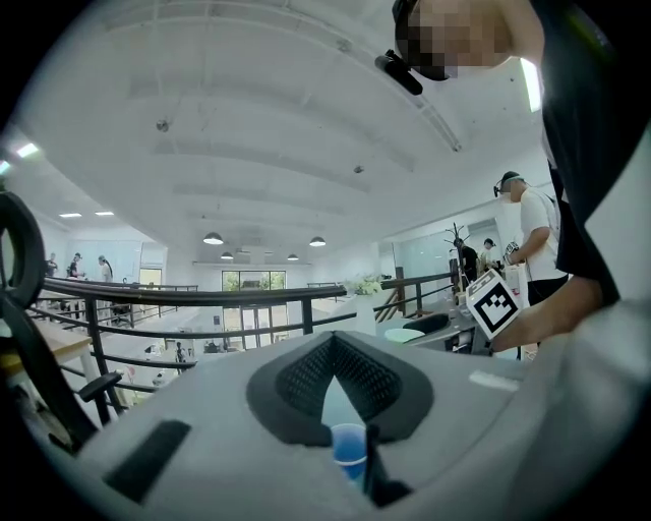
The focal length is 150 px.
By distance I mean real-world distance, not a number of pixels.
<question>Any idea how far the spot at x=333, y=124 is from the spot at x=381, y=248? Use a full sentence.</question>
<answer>The distance from the spot at x=333, y=124 to the spot at x=381, y=248 is 4.28 metres.</answer>
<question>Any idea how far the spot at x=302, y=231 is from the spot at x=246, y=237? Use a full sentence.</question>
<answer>The distance from the spot at x=302, y=231 to the spot at x=246, y=237 is 2.23 metres.</answer>
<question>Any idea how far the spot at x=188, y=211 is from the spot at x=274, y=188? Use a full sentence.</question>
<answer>The distance from the spot at x=188, y=211 to the spot at x=274, y=188 is 2.97 metres.</answer>
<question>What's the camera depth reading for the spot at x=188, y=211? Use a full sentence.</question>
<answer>The camera's distance to the spot at x=188, y=211 comes out to 3.76 metres.</answer>
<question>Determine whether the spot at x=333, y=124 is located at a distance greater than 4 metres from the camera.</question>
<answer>No.</answer>
